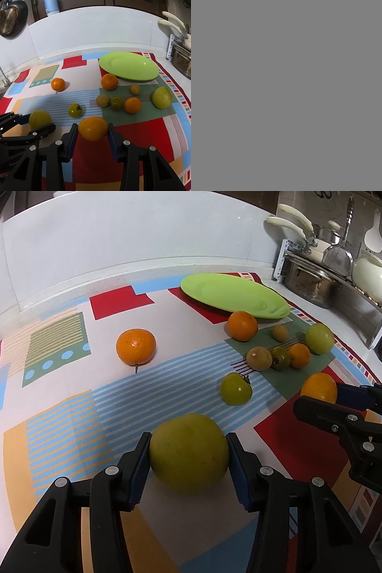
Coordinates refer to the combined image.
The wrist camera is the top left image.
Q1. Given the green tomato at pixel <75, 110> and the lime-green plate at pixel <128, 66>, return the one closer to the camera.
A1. the green tomato

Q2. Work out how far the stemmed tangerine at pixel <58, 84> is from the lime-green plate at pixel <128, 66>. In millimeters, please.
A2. approximately 242 mm

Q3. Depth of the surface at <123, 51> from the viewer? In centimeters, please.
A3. approximately 36.3 cm

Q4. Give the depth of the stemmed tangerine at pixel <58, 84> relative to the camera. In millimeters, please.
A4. approximately 219 mm

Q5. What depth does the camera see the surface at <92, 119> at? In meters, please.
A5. approximately 0.108 m

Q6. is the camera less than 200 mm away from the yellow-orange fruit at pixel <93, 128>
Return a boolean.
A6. true

